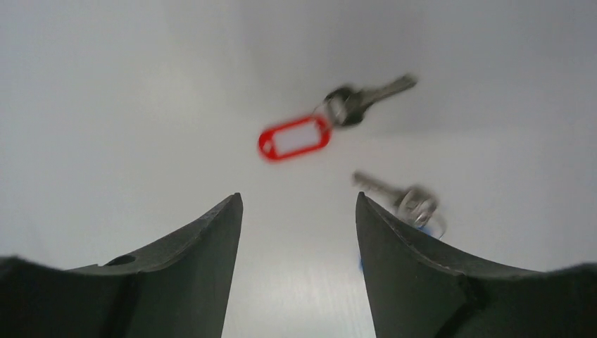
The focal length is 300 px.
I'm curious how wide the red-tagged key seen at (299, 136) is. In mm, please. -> 23 mm wide.
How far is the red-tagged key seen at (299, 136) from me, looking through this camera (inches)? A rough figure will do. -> It's about 8 in away.
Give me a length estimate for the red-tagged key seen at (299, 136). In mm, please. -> Estimated 50 mm.
